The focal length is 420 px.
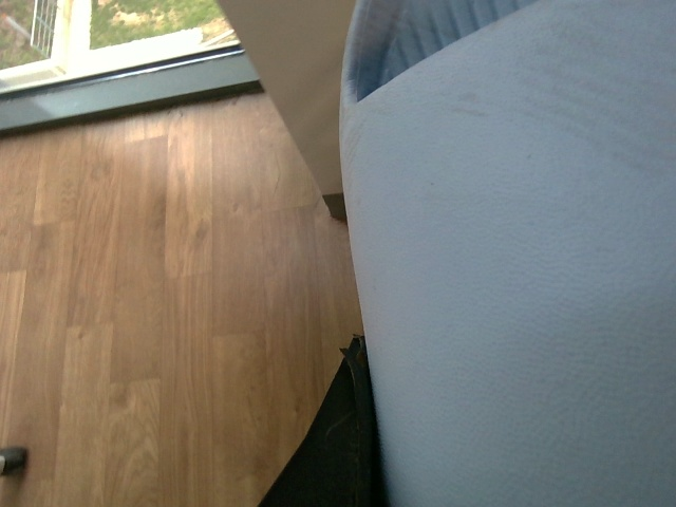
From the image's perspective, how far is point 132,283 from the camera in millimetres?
858

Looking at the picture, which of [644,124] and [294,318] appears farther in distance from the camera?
[294,318]

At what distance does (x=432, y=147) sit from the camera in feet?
0.222

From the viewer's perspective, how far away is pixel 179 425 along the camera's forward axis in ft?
2.507

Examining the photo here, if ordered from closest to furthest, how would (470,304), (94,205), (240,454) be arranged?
1. (470,304)
2. (240,454)
3. (94,205)

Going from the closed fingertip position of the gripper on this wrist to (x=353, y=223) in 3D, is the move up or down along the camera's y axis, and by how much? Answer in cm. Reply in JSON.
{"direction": "up", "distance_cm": 2.8}

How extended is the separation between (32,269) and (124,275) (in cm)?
23.0

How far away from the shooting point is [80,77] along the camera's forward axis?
952mm

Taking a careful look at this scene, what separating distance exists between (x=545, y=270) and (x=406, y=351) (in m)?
0.026

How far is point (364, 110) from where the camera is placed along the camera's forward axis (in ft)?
0.261

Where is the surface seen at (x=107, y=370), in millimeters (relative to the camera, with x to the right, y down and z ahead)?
(-450, 219, 819)

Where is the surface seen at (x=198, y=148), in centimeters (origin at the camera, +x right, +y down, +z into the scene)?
(-30.0, -23.8, 90.7)

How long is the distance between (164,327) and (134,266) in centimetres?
15.1

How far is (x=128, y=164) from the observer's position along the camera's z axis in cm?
93.1

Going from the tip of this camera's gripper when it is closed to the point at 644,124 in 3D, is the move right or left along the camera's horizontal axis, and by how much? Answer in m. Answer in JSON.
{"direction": "right", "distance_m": 0.039}

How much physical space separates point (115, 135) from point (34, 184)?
224 millimetres

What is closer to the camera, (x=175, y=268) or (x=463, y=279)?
(x=463, y=279)

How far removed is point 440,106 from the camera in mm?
69

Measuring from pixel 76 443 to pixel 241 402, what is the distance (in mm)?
337

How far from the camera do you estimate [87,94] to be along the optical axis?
96.2 centimetres

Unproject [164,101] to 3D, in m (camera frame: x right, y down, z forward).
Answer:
(-0.386, -0.350, 0.935)

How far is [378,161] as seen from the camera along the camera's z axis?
0.074 metres

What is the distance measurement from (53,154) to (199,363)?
2.057ft

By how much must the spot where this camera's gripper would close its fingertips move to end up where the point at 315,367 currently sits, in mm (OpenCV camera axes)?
(-47, 171, 647)

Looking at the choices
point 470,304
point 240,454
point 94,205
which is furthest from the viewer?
point 94,205

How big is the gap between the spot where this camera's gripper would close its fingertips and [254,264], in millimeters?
739

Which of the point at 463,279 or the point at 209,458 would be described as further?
the point at 209,458
